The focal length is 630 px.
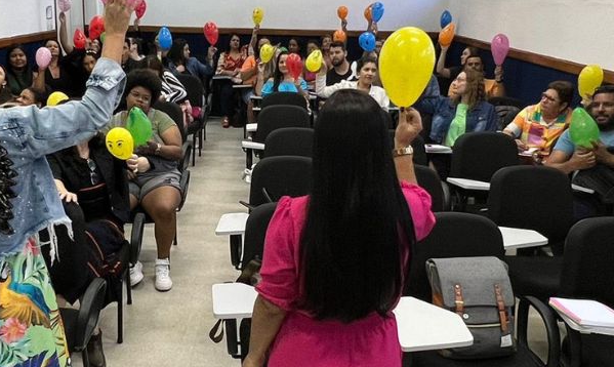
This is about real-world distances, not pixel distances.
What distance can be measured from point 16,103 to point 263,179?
81.0 inches

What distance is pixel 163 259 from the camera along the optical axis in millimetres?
3952

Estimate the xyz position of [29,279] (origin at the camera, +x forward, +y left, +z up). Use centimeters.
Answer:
(163, 76, -26)

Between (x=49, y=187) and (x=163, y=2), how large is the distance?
895 centimetres

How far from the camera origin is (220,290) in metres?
2.30

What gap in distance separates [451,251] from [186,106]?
152 inches

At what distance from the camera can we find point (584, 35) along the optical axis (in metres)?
5.56

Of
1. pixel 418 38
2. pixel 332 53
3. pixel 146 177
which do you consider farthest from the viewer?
pixel 332 53

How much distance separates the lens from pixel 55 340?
1737 mm

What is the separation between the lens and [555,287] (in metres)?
3.09

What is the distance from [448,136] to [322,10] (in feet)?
18.3

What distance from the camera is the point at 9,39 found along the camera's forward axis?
263 inches

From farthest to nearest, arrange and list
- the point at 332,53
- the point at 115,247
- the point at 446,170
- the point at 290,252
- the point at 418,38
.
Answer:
the point at 332,53, the point at 446,170, the point at 115,247, the point at 418,38, the point at 290,252

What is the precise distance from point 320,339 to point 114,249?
1.93m

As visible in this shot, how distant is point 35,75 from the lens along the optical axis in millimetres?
6492

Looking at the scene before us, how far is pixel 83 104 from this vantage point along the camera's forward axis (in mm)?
1554

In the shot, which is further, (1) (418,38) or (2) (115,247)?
(2) (115,247)

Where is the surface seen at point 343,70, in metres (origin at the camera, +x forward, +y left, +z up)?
(6.80, -0.37, 1.21)

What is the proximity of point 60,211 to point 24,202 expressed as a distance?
122 mm

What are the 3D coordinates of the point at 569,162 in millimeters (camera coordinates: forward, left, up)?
(4192, -1630, 134)

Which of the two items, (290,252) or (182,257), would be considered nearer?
(290,252)

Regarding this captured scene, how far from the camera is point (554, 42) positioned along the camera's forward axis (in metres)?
6.14

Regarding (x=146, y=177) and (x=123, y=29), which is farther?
(x=146, y=177)
